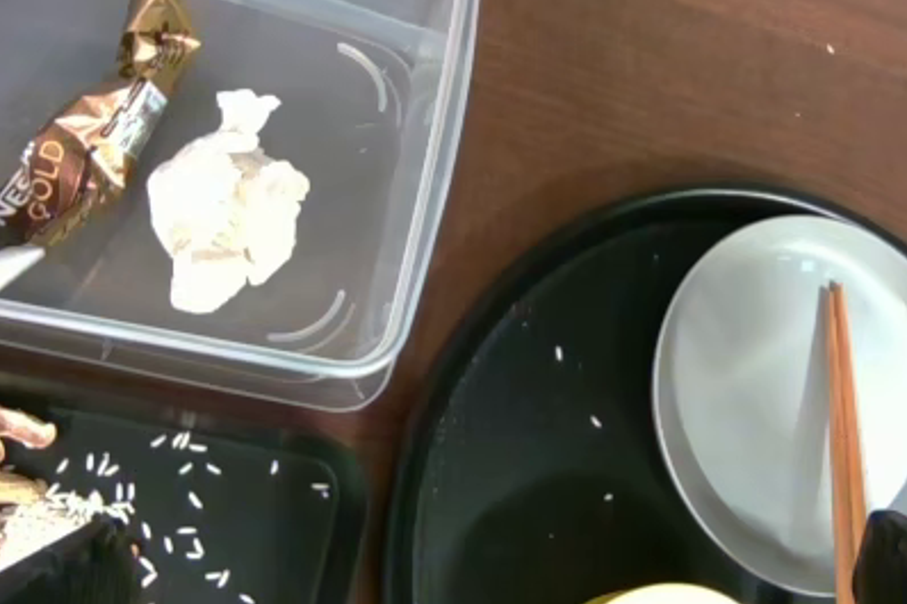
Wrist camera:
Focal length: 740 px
Prompt: How distant is the gold wrapper from the gripper fingertips? Reply in plain English.
Response: About 275 mm from the gold wrapper.

Prompt: Compute the depth of the black tray located at <538, 516> in camera coordinates. Reply in plain English.
Response: Around 339 mm.

Prompt: Compute the lateral displacement of the black tray located at <538, 516> from the center of the fingertips. Reply in plain English.
Response: Approximately 17 mm to the right.

